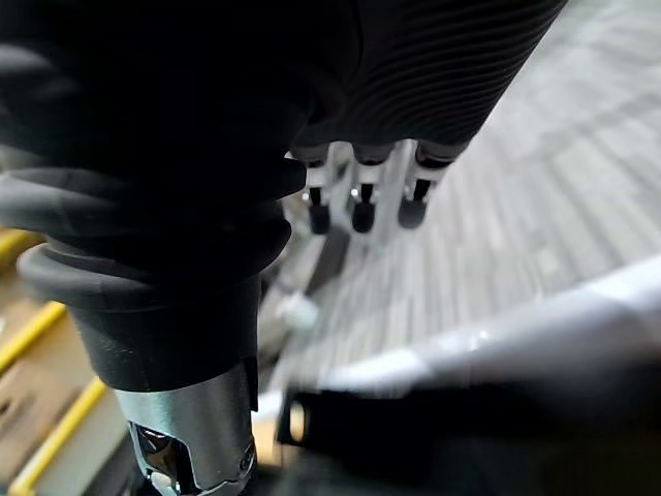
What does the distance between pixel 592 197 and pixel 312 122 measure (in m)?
0.894

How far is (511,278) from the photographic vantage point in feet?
2.428

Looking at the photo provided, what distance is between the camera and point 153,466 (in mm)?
77

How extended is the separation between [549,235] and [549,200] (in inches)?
4.42

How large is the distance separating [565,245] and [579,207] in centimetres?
10.9

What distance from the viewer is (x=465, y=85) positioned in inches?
2.88

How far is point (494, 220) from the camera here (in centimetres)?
88.9

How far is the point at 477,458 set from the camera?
0.096m

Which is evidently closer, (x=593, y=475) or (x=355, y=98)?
(x=355, y=98)

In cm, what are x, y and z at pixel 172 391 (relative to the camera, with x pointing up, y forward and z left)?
(-3.0, 7.2, 3.4)

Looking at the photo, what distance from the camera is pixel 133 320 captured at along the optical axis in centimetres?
6.3

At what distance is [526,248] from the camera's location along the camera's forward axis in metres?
0.758

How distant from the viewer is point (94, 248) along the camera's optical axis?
0.055 metres

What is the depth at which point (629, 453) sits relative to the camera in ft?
0.398

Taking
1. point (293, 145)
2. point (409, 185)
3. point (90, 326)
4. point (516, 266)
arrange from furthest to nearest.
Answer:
point (516, 266) > point (409, 185) > point (293, 145) > point (90, 326)

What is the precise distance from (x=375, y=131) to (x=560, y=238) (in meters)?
0.822

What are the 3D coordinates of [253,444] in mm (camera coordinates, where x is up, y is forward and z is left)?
(-53, 91, 20)

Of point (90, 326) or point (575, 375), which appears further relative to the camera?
point (575, 375)

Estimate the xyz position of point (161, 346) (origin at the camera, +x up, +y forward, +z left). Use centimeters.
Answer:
(-1.8, 6.7, 3.4)

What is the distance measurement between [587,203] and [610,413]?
733mm

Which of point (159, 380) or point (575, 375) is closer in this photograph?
point (159, 380)

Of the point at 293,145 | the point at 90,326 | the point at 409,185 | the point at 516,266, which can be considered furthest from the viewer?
the point at 516,266

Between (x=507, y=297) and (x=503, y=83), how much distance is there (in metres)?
0.753
